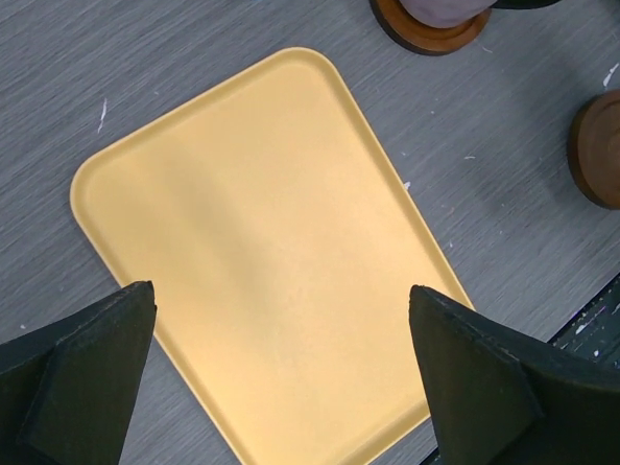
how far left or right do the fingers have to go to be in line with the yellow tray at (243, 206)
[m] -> left by 0.031 m
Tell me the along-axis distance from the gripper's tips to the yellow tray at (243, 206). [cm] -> about 15.8 cm
